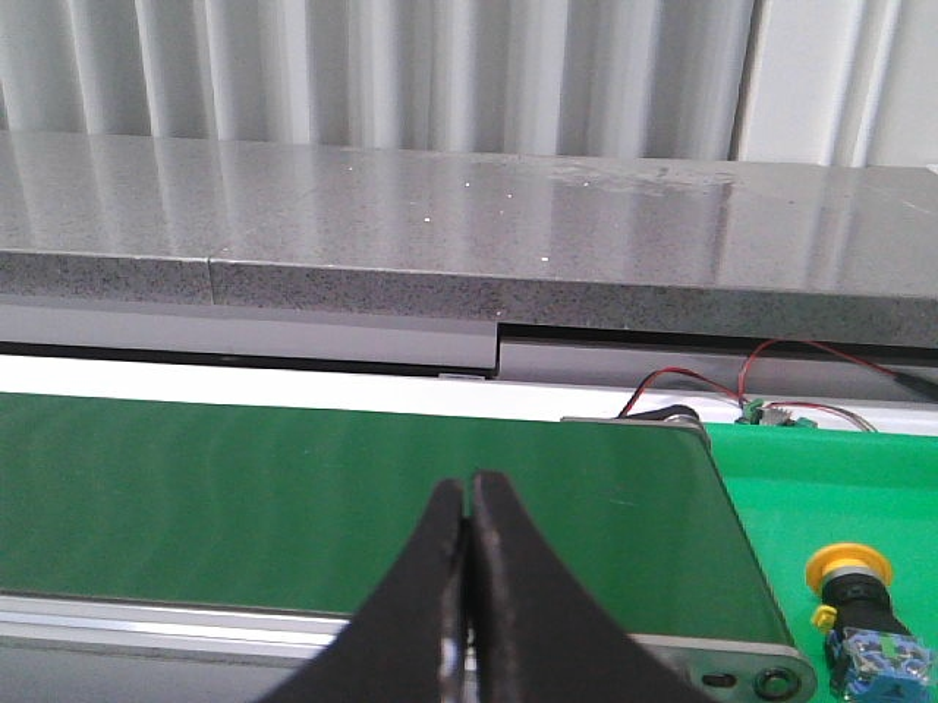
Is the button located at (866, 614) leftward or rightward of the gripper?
right
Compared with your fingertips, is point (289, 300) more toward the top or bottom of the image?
top
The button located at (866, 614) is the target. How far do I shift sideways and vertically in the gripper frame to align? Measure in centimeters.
right 17, then down 14
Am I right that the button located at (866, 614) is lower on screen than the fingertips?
yes
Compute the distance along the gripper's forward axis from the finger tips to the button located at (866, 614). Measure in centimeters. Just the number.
14
